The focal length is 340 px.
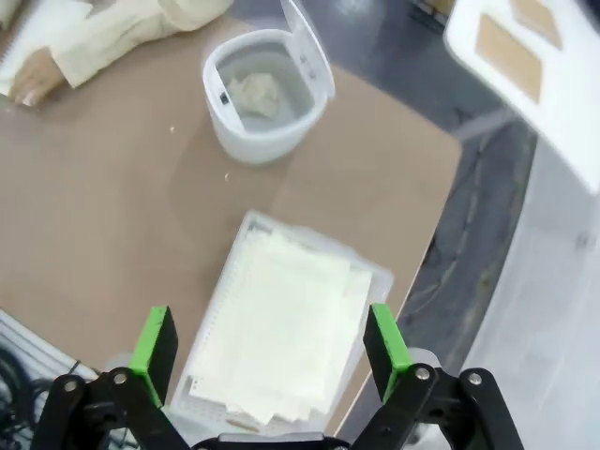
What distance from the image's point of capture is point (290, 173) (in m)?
0.493

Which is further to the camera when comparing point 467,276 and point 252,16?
point 467,276

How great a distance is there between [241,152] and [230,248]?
14.0cm

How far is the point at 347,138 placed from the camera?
510 millimetres

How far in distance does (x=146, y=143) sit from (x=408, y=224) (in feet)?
1.390

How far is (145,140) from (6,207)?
0.896ft

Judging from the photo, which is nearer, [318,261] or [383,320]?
[383,320]

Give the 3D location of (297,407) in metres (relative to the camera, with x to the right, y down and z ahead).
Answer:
(-0.004, 0.268, 0.475)

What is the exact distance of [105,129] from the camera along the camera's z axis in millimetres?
437

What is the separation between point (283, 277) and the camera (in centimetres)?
46.0

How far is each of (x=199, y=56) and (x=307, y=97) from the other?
204 millimetres

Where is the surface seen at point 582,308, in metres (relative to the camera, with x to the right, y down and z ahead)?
(1.148, 0.311, 1.015)

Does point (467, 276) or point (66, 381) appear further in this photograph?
point (467, 276)

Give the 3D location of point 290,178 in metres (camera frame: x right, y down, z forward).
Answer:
(-0.015, -0.079, 0.493)

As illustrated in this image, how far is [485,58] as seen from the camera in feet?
1.893

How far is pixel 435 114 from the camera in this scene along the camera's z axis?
1535 mm

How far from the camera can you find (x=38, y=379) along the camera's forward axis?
1.726ft

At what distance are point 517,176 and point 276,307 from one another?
1.763 m

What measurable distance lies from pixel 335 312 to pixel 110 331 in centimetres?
33.7

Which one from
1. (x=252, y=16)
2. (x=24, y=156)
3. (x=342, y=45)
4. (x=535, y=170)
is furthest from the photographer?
(x=535, y=170)

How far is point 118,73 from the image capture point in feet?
1.433

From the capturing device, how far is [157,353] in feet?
0.355

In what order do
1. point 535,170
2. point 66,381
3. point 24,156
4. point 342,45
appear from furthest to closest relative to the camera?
point 535,170 → point 342,45 → point 24,156 → point 66,381
